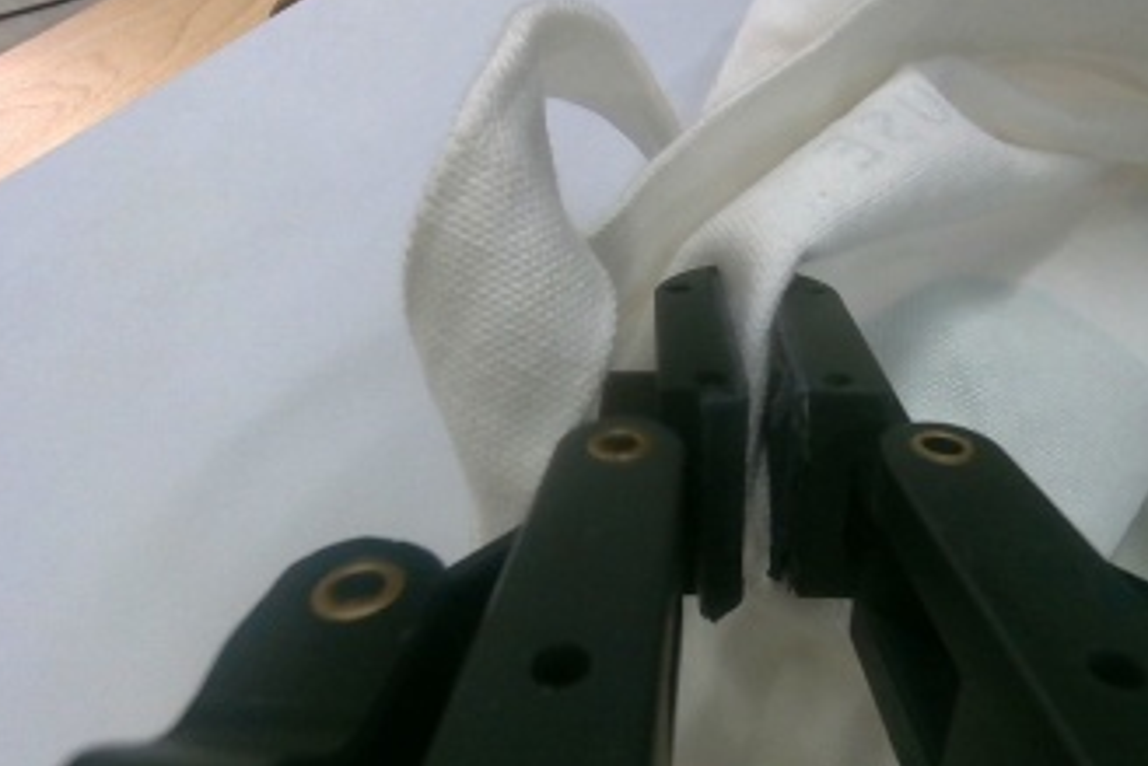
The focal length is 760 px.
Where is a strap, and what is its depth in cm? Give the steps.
Position in the image: (505, 250)
Edge pixels: (411, 233), (615, 294)
Size in pixels = √((615 − 411)² + (294 − 233)²) = 213 px
Real size ≈ 2.9 cm
Distance = focal length × real size / size in pixels = 760 × 2.9 / 213 = 10.3 cm
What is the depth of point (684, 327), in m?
0.101
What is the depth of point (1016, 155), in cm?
13.6
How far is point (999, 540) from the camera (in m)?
0.065
